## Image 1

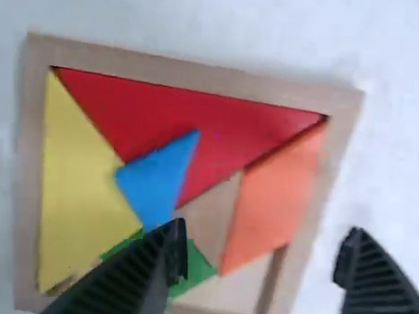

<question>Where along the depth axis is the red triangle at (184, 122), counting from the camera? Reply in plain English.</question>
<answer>Roughly 15.9 cm from the viewpoint.</answer>
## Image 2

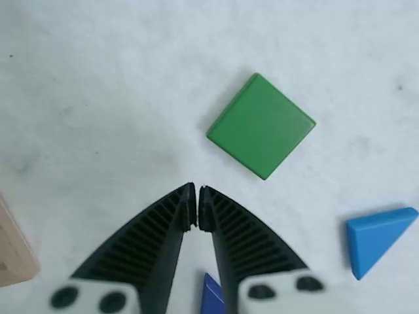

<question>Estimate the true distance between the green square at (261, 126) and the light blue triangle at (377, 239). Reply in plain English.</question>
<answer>Somewhere around 8.7 cm.</answer>
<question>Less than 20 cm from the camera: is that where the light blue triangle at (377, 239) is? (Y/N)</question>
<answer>Y</answer>
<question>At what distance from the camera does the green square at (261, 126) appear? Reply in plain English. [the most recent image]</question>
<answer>Roughly 13.6 cm.</answer>
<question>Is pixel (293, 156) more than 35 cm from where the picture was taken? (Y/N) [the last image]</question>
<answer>N</answer>
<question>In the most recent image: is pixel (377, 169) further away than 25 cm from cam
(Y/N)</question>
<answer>N</answer>
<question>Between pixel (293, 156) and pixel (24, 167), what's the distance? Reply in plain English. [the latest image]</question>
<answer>Looks like 13.6 cm.</answer>
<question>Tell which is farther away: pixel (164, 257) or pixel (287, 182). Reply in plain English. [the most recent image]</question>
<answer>I'd go with pixel (287, 182).</answer>
